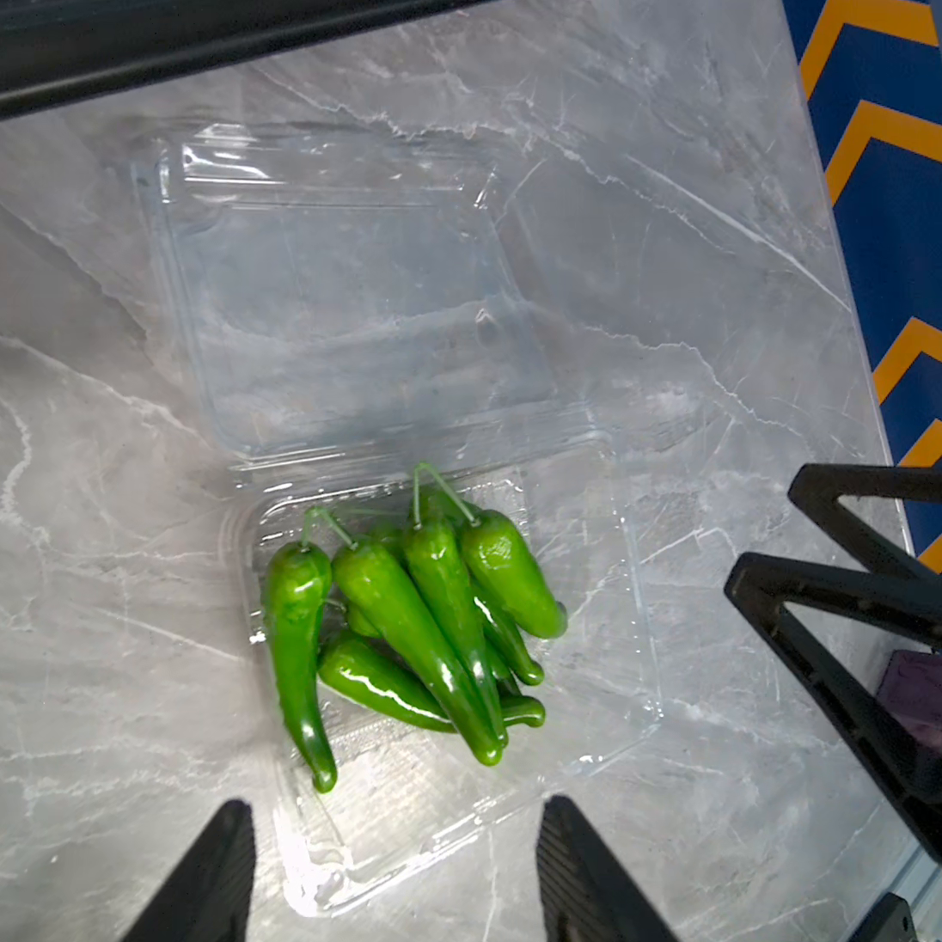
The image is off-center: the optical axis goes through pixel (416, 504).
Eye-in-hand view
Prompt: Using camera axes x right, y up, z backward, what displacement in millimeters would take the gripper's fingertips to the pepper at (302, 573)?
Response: [-35, 28, -104]

